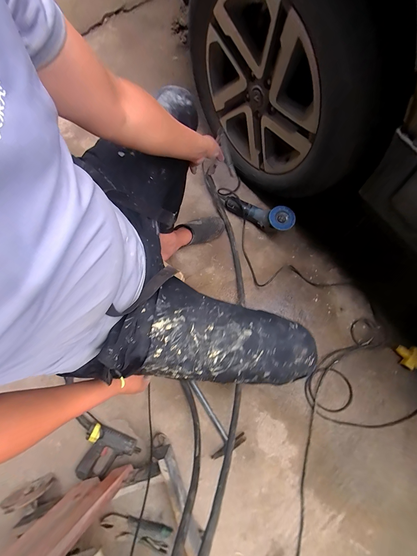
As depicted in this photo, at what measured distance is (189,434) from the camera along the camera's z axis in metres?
0.817

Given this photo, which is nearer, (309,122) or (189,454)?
(309,122)

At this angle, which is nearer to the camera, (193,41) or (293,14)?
(293,14)

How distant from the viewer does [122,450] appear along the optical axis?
30.69 inches

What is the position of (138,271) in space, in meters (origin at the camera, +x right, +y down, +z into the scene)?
(-0.129, -0.011, 0.433)

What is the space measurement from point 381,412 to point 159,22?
1.857 m

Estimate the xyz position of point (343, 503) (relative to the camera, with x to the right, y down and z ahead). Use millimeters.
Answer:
(445, 741, 777)

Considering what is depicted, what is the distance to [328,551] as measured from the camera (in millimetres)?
747

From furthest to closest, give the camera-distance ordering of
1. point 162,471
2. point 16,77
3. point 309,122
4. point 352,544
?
point 352,544 > point 162,471 > point 309,122 > point 16,77

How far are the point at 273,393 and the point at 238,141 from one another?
0.900 metres

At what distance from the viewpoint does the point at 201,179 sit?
0.960 metres

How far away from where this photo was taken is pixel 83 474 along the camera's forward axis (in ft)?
2.510

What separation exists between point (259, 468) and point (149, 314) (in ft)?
2.459

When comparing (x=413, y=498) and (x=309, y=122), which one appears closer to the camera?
(x=309, y=122)

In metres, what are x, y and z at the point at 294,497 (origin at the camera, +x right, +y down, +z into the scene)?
(0.285, 0.728, 0.784)

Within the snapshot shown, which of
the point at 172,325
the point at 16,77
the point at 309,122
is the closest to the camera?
the point at 16,77

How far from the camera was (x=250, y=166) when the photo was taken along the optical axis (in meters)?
0.850

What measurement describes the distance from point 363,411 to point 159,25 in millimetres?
1810

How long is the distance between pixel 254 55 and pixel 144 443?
1.178 metres

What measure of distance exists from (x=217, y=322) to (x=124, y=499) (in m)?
0.688

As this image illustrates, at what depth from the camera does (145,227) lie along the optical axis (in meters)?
0.532

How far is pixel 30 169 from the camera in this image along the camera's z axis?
222 mm

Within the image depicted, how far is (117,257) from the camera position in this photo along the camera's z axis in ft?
1.136
